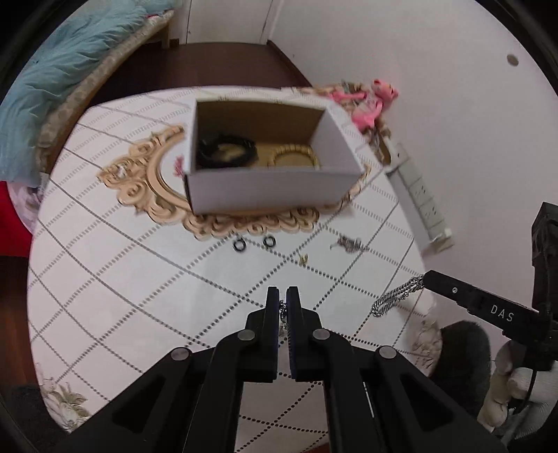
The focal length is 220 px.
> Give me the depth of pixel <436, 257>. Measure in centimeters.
Roughly 62.6 centimeters.
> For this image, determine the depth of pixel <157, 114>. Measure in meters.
The camera is 0.266 meters from pixel <157, 114>.
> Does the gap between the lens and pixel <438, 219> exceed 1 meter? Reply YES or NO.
NO
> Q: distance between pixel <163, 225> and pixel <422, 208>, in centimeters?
I get 79.8 centimeters.
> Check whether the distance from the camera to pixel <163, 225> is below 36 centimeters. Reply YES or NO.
YES
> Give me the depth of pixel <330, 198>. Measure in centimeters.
Around 25.3 centimeters.
